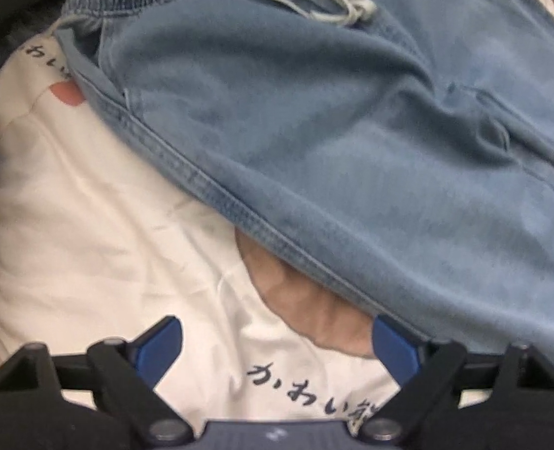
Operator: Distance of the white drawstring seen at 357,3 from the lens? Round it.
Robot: 27 cm.
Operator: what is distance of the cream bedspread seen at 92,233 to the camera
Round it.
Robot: 24 cm.
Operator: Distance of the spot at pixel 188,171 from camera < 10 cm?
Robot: No.
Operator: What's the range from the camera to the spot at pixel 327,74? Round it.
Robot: 27 cm.
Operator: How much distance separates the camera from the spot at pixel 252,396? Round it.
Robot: 25 cm.
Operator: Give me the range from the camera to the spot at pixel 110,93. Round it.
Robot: 24 cm.
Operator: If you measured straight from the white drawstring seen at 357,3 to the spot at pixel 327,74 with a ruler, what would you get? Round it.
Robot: 8 cm.
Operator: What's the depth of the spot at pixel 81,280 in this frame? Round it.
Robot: 24 cm.
